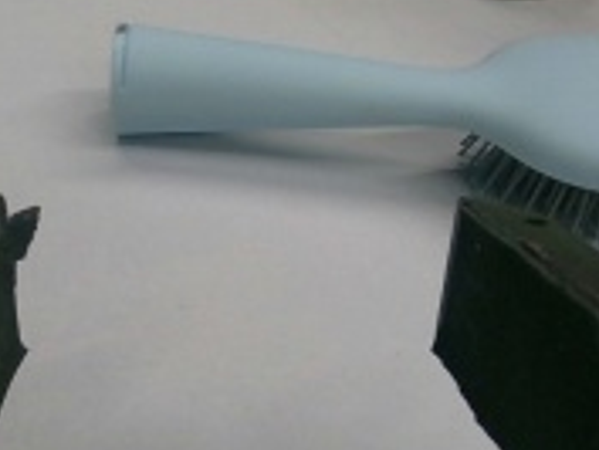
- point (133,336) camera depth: 164 mm
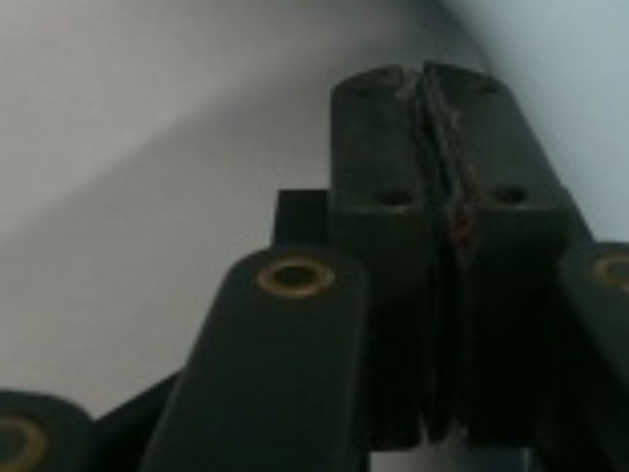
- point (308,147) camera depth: 120 mm
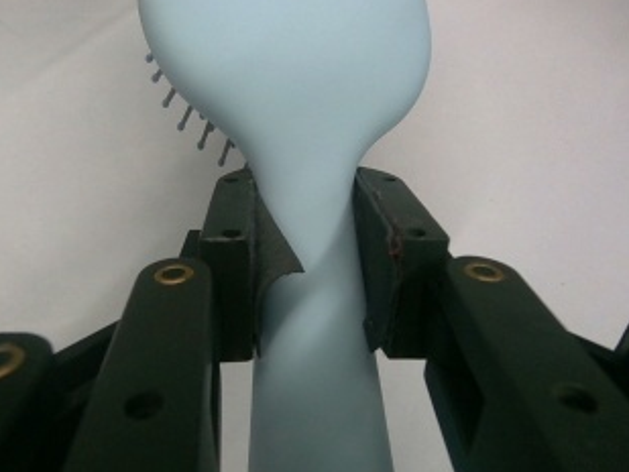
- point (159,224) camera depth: 168 mm
